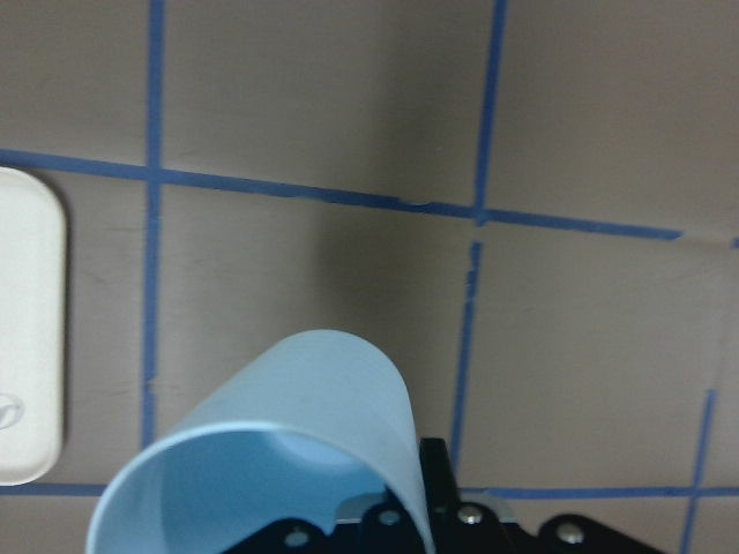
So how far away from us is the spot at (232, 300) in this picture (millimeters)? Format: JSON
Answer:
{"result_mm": 401}
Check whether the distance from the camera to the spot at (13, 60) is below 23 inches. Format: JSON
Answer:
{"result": true}
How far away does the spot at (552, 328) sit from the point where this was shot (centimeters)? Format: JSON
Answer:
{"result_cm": 43.2}
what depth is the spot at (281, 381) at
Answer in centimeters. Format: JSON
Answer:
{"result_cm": 15.4}
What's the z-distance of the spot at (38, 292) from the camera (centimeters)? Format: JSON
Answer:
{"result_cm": 38.1}
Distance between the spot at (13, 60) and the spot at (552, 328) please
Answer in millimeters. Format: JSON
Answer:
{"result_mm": 435}
